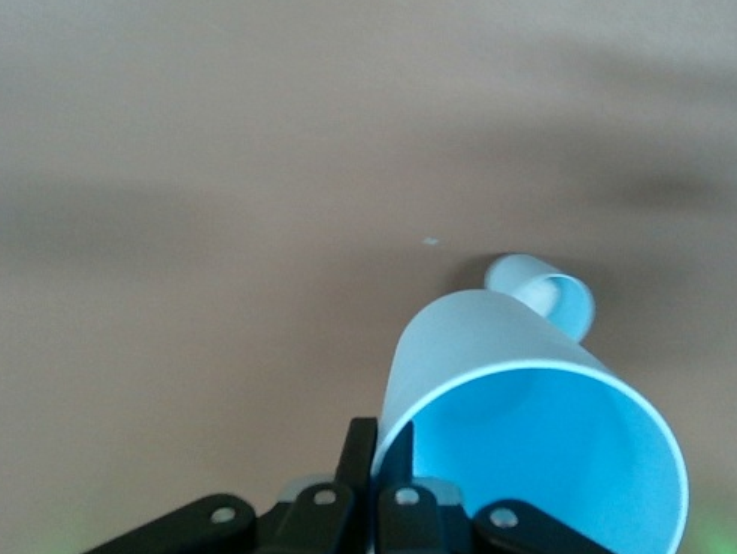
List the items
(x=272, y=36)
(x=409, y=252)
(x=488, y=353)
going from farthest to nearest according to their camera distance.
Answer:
1. (x=409, y=252)
2. (x=272, y=36)
3. (x=488, y=353)

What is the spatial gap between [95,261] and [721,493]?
73.6cm

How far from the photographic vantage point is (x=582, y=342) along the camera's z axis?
22.91 inches

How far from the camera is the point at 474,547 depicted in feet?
0.36

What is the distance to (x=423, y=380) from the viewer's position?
0.14 meters

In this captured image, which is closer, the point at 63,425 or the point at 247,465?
the point at 63,425

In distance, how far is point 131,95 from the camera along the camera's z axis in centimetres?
45.3

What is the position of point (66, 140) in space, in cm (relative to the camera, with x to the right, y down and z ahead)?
(-23.1, -10.5, 46.1)

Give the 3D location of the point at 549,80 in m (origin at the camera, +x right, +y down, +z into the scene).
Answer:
(0.155, -0.168, 0.481)

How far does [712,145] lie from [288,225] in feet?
1.31

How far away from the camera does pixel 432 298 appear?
0.54 m

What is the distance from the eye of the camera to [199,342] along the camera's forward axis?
0.54 m

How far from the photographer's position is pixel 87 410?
1.796 feet

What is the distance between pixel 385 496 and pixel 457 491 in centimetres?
1.9

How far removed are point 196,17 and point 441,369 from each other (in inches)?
15.66

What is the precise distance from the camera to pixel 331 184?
0.49 m

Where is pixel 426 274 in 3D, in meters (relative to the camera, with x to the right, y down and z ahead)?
(0.054, -0.002, 0.535)

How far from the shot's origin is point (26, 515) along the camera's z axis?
1.906 feet

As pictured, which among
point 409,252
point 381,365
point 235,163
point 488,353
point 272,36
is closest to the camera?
point 488,353

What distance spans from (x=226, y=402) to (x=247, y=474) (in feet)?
0.28

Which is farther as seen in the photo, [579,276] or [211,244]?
[579,276]

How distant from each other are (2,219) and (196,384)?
20.7cm

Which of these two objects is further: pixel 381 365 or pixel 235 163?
pixel 381 365
